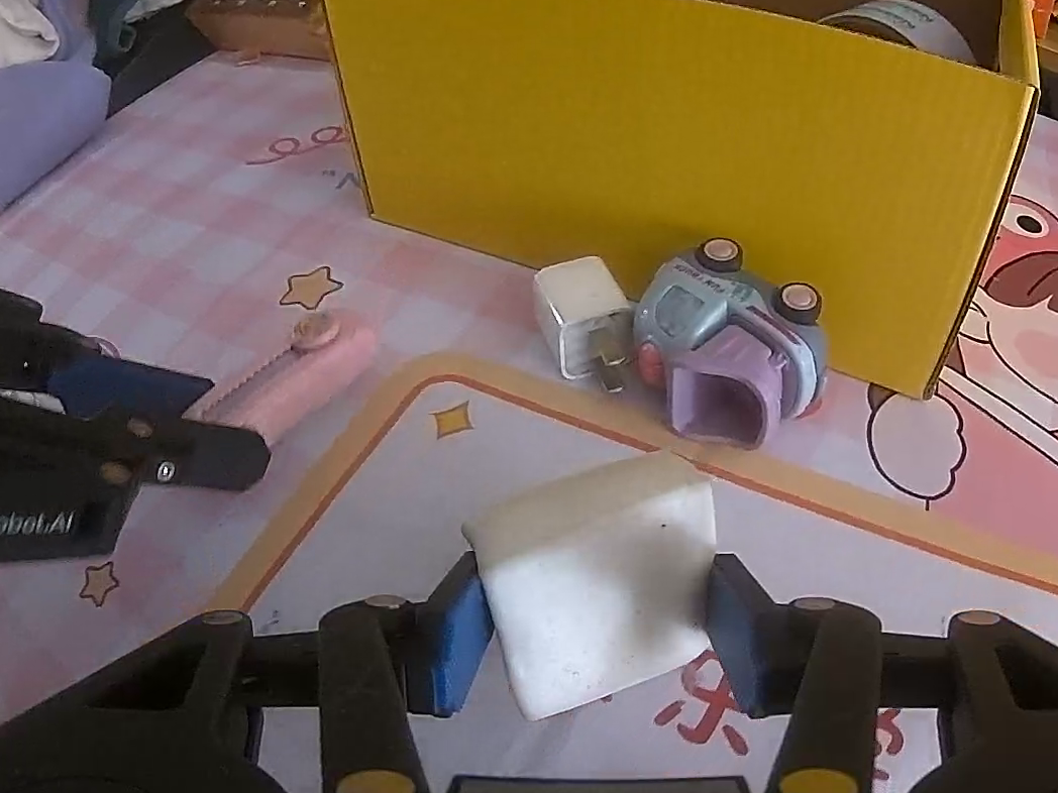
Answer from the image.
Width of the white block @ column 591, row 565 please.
Roughly 4.2 cm
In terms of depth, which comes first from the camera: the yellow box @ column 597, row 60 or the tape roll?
The yellow box
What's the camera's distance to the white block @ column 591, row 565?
Roughly 13.0 cm
